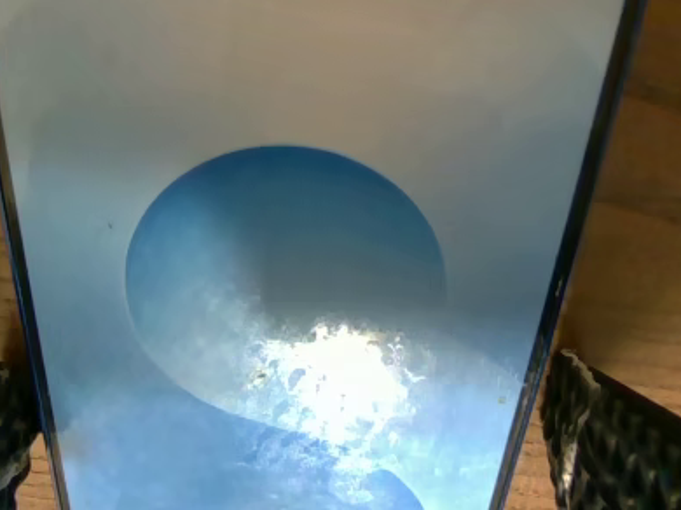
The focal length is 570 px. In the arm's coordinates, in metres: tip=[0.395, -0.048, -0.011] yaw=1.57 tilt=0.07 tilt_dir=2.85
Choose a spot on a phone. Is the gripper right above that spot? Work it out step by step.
Phone: at (301, 72)
Where the gripper would land: (286, 397)
Error right in the picture ~ 0.002 m
Error up in the picture ~ 0.056 m
Picture right, in the arm's axes = (cos(yaw), sin(yaw)) = (cos(1.57), sin(1.57)) = (0.001, 1.000)
Picture up, in the arm's axes = (-sin(yaw), cos(yaw)) = (-1.000, 0.001)
Move = error right * picture right + error up * picture up = 0.002 * (0.001, 1.000) + 0.056 * (-1.000, 0.001) = (-0.056, 0.002) m
Goal = tip + move = (0.395, -0.048) + (-0.056, 0.002) = (0.339, -0.046) m
Distance to move = sqrt((-0.056)**2 + 0.002**2) = 0.056 m
Lined up (within 0.02 m)? 0.056 >= 0.02, so no
